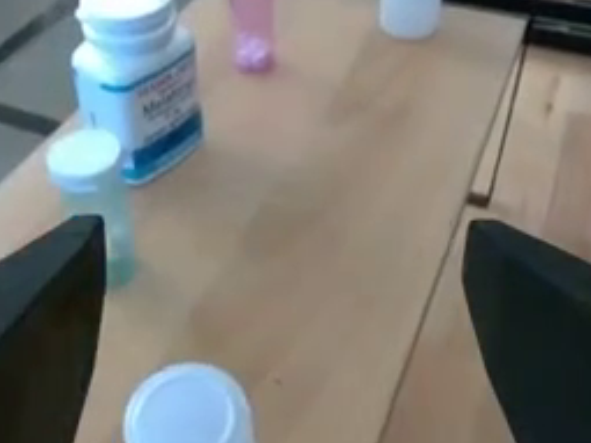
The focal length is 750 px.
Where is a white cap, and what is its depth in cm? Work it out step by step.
Pixel: (84, 154)
Edge pixels: (47, 161), (119, 161)
Apparent span = 119 - 47 = 72 px
Actual span ≈ 2.5 cm
Depth = focal length * actual span / apparent span = 750 * 2.5 / 72 = 26.0 cm
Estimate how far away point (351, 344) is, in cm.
26.7
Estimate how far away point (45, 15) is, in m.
2.511
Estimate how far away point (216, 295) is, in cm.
28.9
